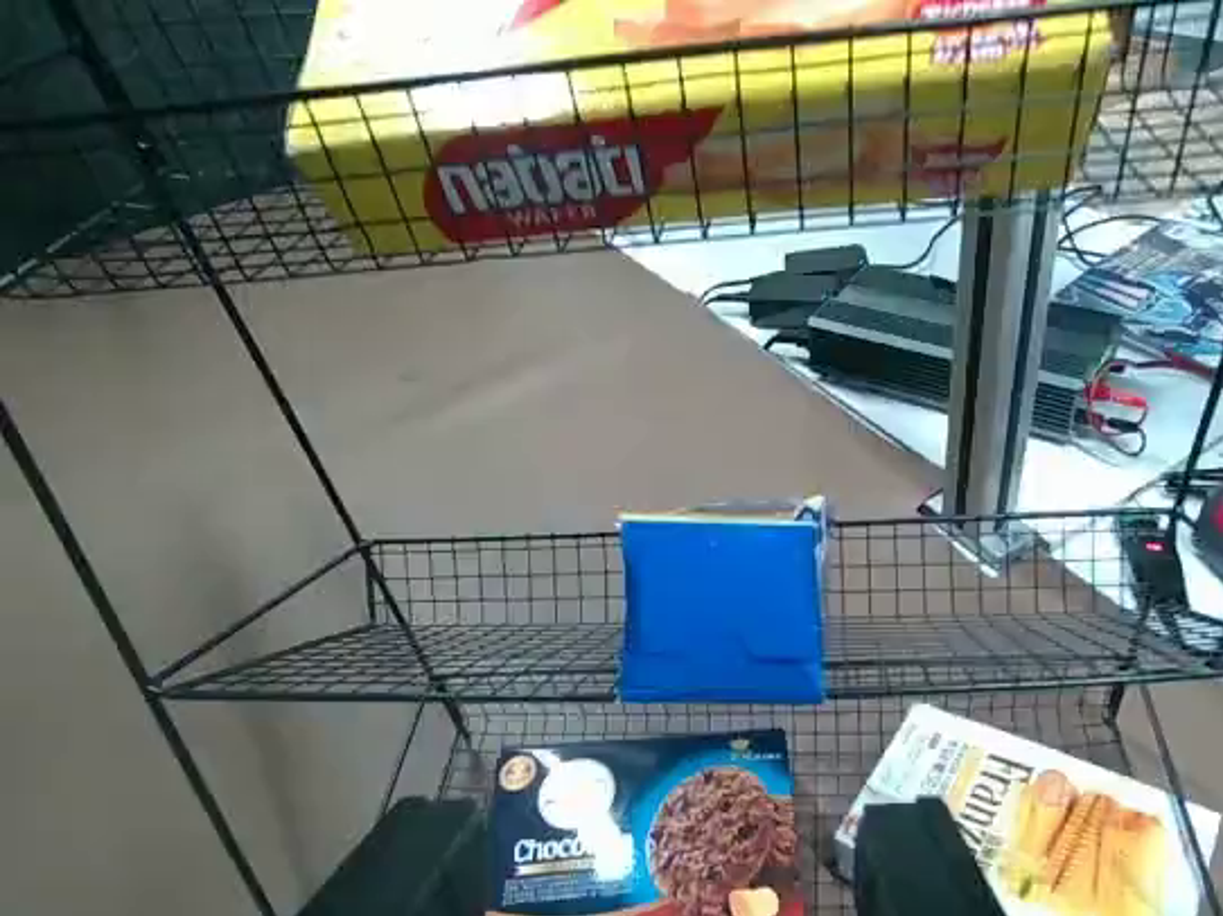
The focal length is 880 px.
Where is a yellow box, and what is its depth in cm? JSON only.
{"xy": [910, 113], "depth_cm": 20.0}
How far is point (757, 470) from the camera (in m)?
0.717
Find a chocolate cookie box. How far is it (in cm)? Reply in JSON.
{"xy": [644, 856], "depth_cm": 41.6}
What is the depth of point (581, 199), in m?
0.224
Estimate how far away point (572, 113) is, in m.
0.204
